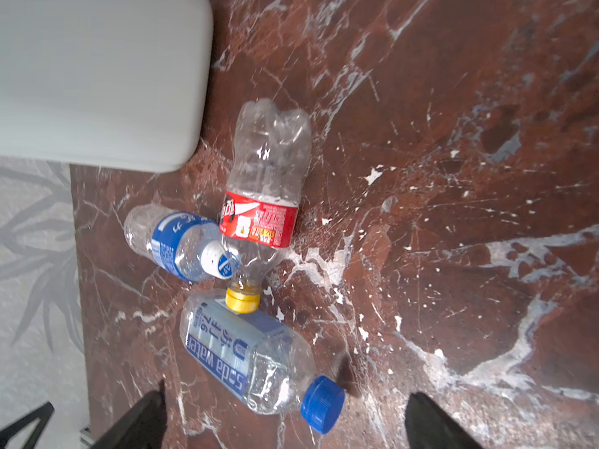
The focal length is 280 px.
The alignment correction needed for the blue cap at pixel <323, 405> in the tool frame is 3 cm to the right and 9 cm down.
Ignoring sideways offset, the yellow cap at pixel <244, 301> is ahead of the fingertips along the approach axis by 13 cm.
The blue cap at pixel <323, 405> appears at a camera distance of 19 cm.
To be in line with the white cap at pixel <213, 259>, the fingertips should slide 6 cm to the left.
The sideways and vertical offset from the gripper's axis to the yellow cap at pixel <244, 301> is 3 cm to the left and 6 cm down.
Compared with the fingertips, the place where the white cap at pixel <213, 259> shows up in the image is higher.
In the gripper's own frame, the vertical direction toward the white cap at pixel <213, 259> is down.
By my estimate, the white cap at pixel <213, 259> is 25 cm from the camera.
